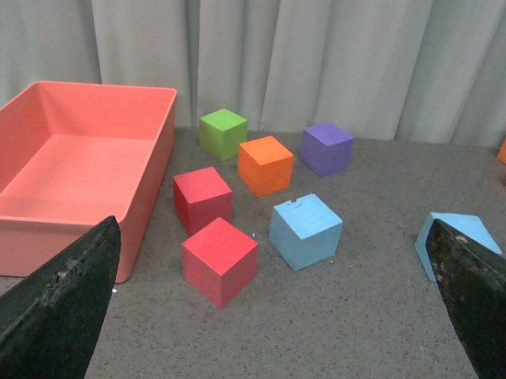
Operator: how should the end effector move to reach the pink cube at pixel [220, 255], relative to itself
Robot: Estimate: 2.5 cm left, 20.2 cm down and 20.4 cm forward.
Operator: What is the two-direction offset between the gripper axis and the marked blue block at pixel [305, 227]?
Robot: The alignment correction needed for the marked blue block at pixel [305, 227] in the gripper's frame is 7.1 cm right and 20.5 cm down.
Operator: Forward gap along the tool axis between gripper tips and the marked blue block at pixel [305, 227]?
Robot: Around 25.0 cm to go.
